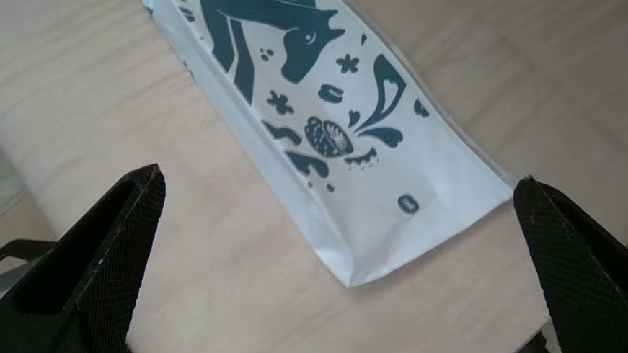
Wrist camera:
### Which has the larger distance to the camera, point (x=83, y=126) or point (x=422, y=201)?
Point (x=83, y=126) is further away.

### Where along the depth axis is point (x=355, y=217), counting from the camera?
Looks like 20.6 centimeters.

### What's the spatial distance between point (x=225, y=278) and point (x=176, y=226)?
My estimate is 3.6 centimeters.

